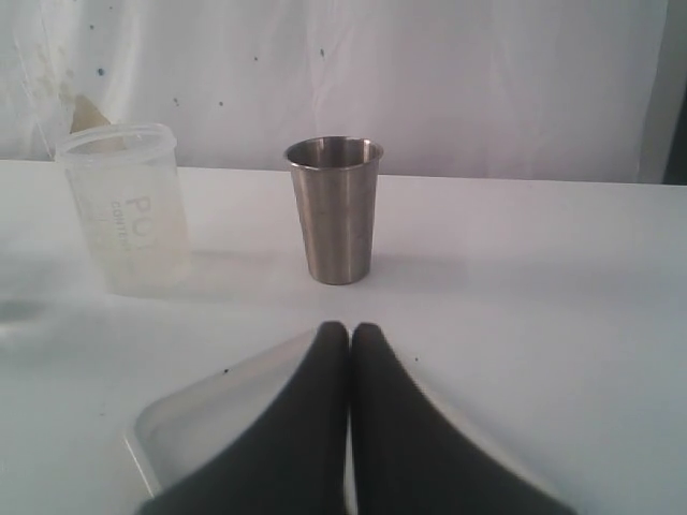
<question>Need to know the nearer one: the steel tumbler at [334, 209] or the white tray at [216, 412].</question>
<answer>The white tray</answer>
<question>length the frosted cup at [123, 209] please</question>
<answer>6.4 inches</answer>
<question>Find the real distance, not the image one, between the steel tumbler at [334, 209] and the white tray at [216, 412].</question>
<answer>7.3 inches</answer>
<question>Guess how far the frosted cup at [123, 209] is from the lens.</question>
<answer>18.1 inches</answer>
